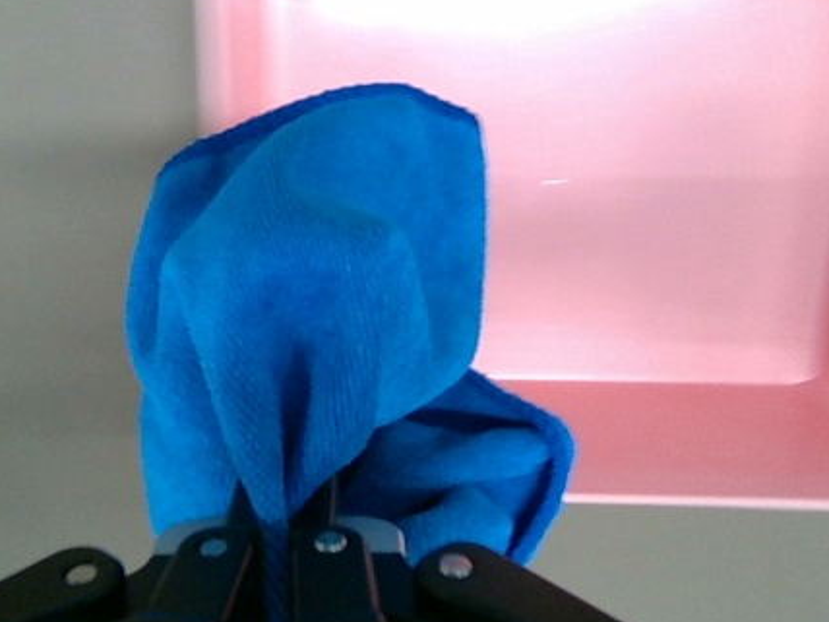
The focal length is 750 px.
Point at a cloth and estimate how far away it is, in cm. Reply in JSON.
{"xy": [310, 256], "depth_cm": 14.3}
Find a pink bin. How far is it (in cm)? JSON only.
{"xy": [711, 101], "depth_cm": 37.7}
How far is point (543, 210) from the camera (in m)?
0.393
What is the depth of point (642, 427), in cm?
37.4
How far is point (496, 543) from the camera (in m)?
0.153
